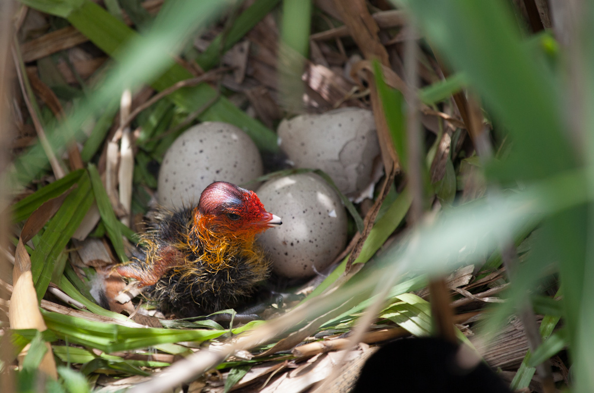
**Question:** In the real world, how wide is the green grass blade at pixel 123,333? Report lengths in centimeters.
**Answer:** My estimate is 0.8 cm.

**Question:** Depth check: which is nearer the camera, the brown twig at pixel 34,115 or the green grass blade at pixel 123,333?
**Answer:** The green grass blade is closer.

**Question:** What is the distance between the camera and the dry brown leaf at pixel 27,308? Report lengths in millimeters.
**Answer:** 212 mm or so.

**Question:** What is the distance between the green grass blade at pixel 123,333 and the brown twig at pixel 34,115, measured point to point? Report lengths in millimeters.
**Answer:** roughly 130 mm

